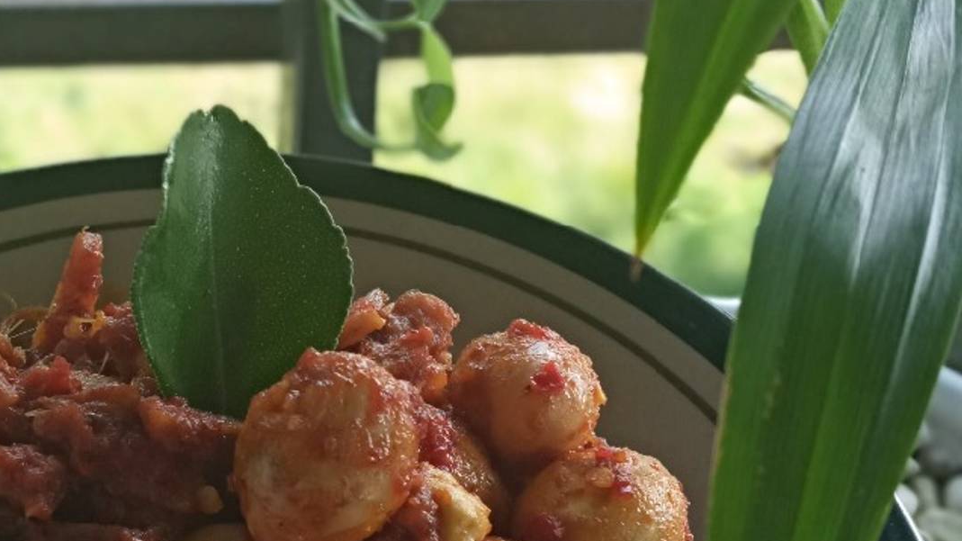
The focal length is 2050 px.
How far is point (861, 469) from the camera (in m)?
0.255
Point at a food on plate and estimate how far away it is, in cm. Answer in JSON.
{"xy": [327, 457], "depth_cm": 29.9}
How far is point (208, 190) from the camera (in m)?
0.328
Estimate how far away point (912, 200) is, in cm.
26.4
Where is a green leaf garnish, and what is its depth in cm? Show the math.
Pixel: (235, 268)
Endpoints: (233, 415), (238, 119)
Size in the image = sqrt((238 - 233)^2 + (415 - 119)^2) = 296 px
Real size: about 4.8 cm
Distance from the camera = focal length * real size / size in the image = 2050 * 4.8 / 296 = 33.2 cm
